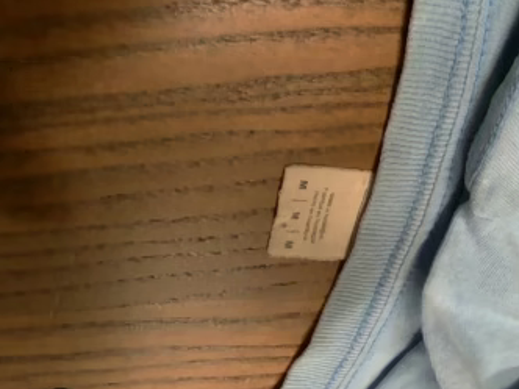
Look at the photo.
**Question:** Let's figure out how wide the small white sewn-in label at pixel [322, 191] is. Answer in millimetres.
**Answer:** 23 millimetres

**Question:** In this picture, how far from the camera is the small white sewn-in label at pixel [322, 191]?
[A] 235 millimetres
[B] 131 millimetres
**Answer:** [B] 131 millimetres

